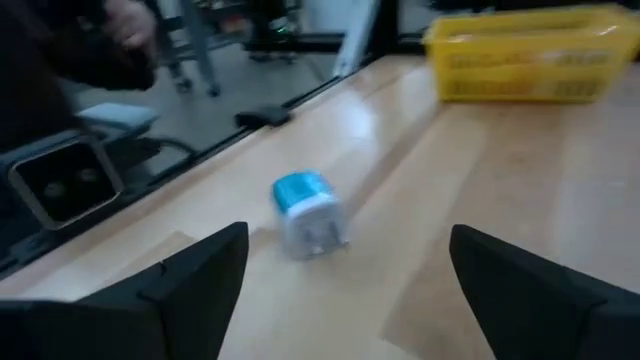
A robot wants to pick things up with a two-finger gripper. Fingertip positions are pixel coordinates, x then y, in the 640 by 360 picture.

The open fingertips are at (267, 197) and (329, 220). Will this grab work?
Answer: No

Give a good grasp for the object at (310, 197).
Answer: [[259, 232], [360, 213]]

